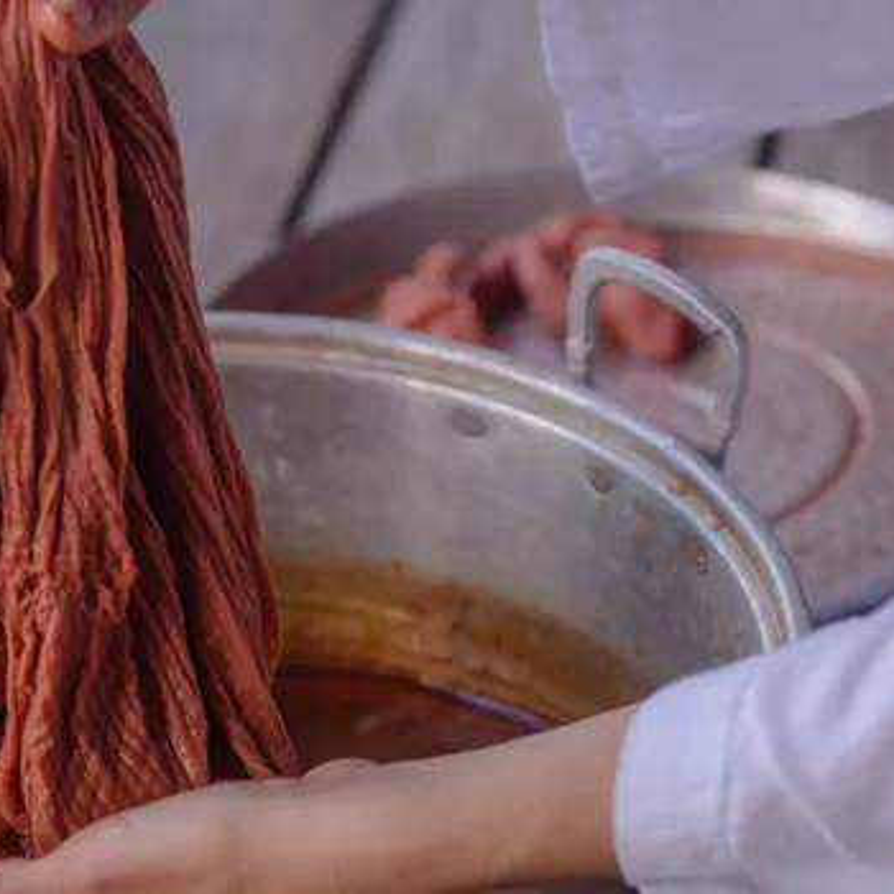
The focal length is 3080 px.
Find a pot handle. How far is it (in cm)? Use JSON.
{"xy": [680, 302], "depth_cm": 115.2}
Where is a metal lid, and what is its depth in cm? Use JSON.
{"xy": [833, 356], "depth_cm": 149.4}
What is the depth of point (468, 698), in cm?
128.5
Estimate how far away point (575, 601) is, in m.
1.225
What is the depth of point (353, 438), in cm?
124.2
